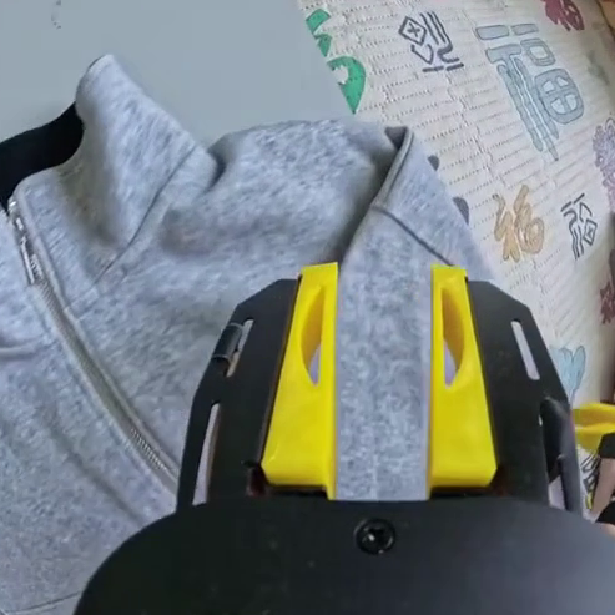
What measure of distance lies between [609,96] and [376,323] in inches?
25.72

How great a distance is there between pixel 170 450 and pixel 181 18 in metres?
0.410

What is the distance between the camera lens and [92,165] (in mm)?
227

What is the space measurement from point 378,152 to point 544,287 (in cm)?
28.1

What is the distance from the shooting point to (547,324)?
387 mm

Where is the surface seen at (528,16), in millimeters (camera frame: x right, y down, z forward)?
(344, -480, 366)

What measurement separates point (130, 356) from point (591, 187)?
0.641 m

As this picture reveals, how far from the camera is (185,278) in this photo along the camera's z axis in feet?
0.908

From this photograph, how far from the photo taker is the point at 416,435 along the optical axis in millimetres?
327

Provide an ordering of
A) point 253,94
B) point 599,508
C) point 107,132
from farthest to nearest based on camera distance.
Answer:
point 599,508, point 253,94, point 107,132

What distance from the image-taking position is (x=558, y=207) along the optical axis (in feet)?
1.262

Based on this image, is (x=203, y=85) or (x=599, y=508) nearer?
(x=203, y=85)

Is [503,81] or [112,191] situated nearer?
[112,191]

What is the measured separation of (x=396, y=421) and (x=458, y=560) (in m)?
0.291

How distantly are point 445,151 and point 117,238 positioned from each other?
0.337 metres

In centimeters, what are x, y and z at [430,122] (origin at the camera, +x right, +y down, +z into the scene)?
(13.3, -20.6, 33.7)

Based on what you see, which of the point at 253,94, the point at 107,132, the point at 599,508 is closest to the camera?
the point at 107,132

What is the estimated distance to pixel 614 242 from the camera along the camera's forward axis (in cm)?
41.9

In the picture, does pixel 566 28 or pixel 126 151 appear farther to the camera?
pixel 566 28

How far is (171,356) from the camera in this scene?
0.936ft

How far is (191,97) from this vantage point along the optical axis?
0.283 meters

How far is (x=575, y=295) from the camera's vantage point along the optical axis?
0.400m

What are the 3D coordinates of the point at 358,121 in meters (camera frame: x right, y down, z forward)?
(0.045, -0.183, 0.313)
